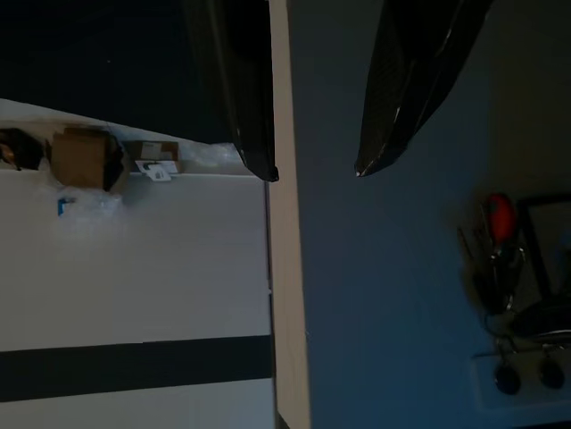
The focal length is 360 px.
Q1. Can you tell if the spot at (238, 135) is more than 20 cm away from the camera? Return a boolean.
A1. false

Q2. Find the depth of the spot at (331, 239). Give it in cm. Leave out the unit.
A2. 28.7

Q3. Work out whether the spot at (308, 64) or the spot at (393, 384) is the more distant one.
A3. spot at (308, 64)

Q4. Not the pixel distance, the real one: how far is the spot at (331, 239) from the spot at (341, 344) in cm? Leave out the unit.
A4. 8.0

